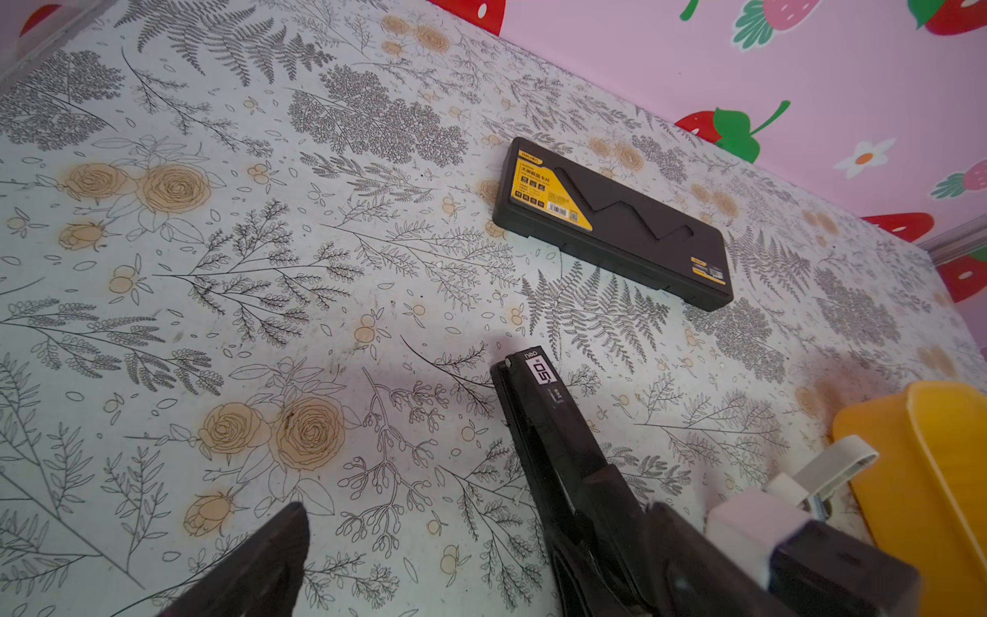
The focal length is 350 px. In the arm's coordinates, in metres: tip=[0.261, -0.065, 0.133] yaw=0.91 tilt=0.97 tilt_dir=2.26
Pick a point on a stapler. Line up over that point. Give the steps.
Stapler: at (538, 405)
Where the gripper would land: (409, 516)
Gap right in the image: about 0.069 m
Gap up in the image: about 0.056 m
Image right, in the arm's axes = (cos(yaw), sin(yaw)) = (cos(0.91), sin(0.91)) = (0.614, 0.790)
Image up, in the arm's axes = (-sin(yaw), cos(yaw)) = (-0.790, 0.614)
Move = gap right * image right + gap up * image up = 0.069 * (0.614, 0.790) + 0.056 * (-0.790, 0.614) = (-0.002, 0.089) m
Goal = tip + move = (0.261, -0.065) + (-0.002, 0.089) = (0.259, 0.024) m
Distance to move = sqrt((-0.002)^2 + 0.089^2) = 0.089 m
Lined up before moving (within 0.02 m)? 0.089 >= 0.02, so no
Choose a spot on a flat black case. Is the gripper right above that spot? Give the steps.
Flat black case: at (614, 225)
Where the gripper would land: (409, 516)
Gap right in the image: about 0.168 m
Gap up in the image: about 0.224 m
Image right, in the arm's axes = (cos(yaw), sin(yaw)) = (cos(0.91), sin(0.91)) = (0.614, 0.790)
Image up, in the arm's axes = (-sin(yaw), cos(yaw)) = (-0.790, 0.614)
Move = gap right * image right + gap up * image up = 0.168 * (0.614, 0.790) + 0.224 * (-0.790, 0.614) = (-0.074, 0.270) m
Goal = tip + move = (0.261, -0.065) + (-0.074, 0.270) = (0.187, 0.205) m
Distance to move = sqrt((-0.074)^2 + 0.270^2) = 0.280 m
Lined up (within 0.02 m)? 0.280 >= 0.02, so no
